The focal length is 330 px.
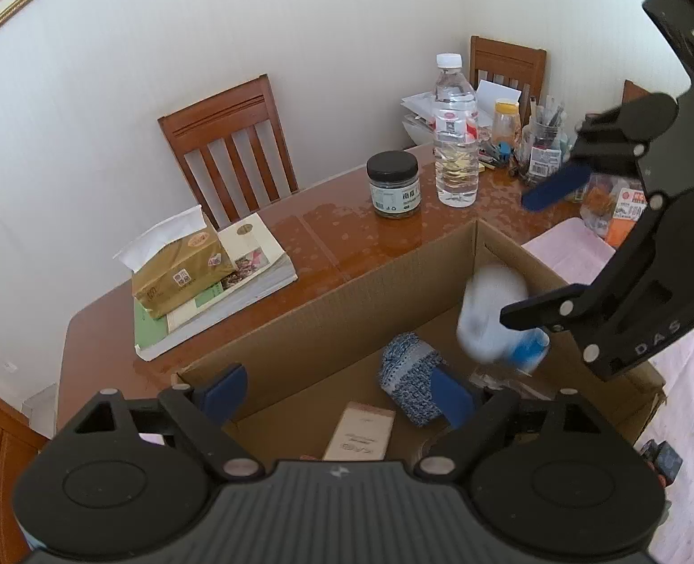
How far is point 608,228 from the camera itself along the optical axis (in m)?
0.333

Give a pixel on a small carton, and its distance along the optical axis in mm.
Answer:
(361, 432), 230 mm

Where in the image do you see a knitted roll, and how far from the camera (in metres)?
[410,383], 0.258 metres

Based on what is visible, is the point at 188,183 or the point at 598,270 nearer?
the point at 598,270

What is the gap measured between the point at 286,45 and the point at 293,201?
0.754 meters

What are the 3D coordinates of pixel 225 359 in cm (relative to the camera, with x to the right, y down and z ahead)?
(-9.1, 5.8, 23.3)

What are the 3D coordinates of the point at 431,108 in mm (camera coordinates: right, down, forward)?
(298, -612, 1039)

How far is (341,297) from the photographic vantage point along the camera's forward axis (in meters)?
0.253

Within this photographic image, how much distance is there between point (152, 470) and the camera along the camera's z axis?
51 mm

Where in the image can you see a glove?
[496,320]

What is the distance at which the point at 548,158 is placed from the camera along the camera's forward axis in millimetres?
422

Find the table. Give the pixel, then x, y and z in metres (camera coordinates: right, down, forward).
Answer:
(325, 230), at (-0.031, -0.074, 0.480)

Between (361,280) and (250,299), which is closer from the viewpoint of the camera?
(361,280)

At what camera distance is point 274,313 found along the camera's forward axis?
38.8 cm

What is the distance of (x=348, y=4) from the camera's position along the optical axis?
88.0 centimetres

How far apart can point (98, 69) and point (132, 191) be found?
1.527 feet

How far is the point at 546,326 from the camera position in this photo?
0.431ft

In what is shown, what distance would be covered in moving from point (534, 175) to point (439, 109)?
0.210m

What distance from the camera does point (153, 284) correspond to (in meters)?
0.355

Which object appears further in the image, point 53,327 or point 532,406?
point 53,327

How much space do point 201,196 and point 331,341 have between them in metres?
0.961
